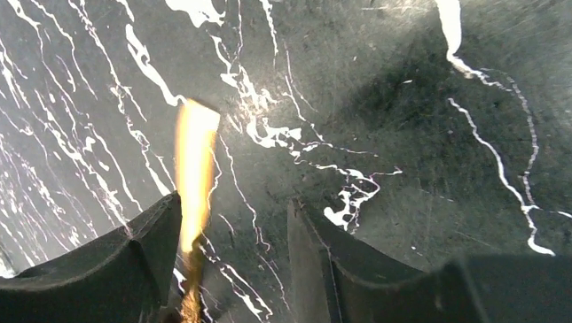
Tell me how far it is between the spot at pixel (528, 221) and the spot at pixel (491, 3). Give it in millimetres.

Somewhere around 79 mm.

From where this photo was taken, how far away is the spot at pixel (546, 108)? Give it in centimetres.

Roughly 13.0 cm.

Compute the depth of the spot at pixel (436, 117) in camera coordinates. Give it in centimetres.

Roughly 14.8 cm from the viewpoint.

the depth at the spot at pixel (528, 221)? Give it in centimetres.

Its depth is about 14.7 cm.

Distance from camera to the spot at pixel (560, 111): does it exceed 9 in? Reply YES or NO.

NO.

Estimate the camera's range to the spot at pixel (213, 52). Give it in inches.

Around 7.4 in.

